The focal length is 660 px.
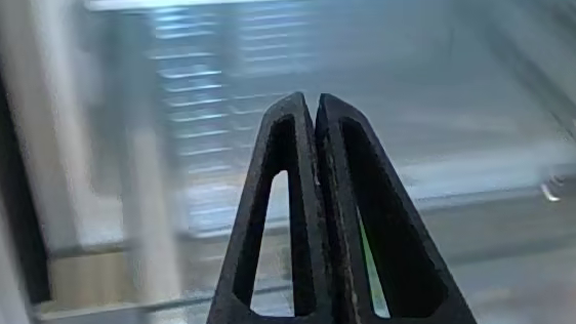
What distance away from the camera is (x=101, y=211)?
1.939ft

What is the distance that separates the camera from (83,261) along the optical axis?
578 mm

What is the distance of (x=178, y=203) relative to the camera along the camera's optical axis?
0.612m

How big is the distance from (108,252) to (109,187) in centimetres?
6.0

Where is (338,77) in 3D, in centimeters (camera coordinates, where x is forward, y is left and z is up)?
(59.7, -4.5, 7.7)

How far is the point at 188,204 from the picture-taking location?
2.019ft

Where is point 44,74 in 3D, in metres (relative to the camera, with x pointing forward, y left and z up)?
(0.493, 0.186, 0.067)

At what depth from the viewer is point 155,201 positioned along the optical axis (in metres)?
0.601

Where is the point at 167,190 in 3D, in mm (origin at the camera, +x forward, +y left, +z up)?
(599, 110, -25)

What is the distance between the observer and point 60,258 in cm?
58.8

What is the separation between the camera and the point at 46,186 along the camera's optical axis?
557 millimetres

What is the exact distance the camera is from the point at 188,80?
1.779ft

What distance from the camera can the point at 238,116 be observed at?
58.0 cm
